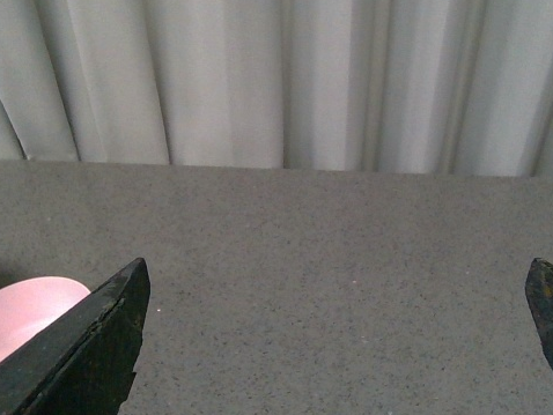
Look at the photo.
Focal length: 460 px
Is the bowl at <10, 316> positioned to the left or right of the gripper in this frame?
Confirmed: left.

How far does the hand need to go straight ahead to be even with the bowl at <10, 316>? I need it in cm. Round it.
About 22cm, forward only.

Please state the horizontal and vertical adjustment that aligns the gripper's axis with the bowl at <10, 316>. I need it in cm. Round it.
The gripper should go 27cm to the left and 26cm down.

